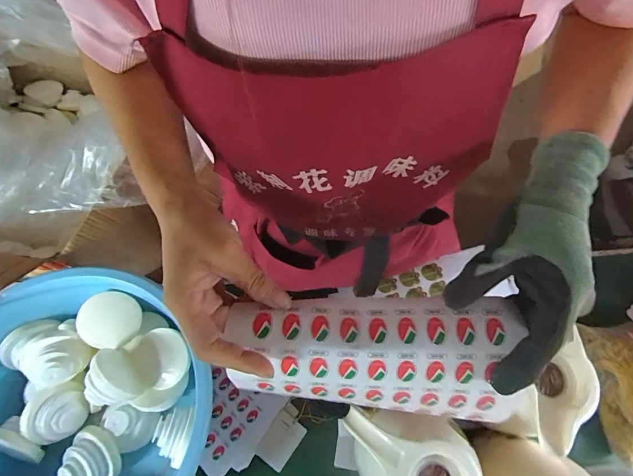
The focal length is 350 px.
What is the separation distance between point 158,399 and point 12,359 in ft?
0.707

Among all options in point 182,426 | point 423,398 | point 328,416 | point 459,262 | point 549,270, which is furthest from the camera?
point 459,262

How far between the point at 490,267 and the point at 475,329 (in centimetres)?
5.1

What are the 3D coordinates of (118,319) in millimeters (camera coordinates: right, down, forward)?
(-287, 118, 546)

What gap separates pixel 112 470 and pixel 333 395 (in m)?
0.419

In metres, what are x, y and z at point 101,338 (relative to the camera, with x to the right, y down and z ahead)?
(-0.304, 0.142, 0.534)

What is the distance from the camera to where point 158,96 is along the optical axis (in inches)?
12.24

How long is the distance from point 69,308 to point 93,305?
64mm

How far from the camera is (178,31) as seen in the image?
0.197m

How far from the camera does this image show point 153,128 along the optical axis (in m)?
0.306

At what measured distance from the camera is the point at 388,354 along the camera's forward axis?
265 millimetres

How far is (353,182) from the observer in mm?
279

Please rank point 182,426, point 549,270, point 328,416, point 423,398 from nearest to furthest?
point 549,270 → point 423,398 → point 182,426 → point 328,416

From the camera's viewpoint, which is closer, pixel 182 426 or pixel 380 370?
pixel 380 370

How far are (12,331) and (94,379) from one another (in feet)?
0.561

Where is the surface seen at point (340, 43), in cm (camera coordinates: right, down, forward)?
(1.4, -11.2, 19.8)

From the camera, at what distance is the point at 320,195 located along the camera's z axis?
29.6cm

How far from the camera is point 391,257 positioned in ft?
1.506

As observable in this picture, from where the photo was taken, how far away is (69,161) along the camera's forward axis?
0.677 metres

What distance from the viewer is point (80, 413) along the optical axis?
542 mm

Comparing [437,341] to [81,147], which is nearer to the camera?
[437,341]

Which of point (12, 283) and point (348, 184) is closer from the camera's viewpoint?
point (348, 184)

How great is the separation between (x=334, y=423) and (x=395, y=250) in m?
0.303
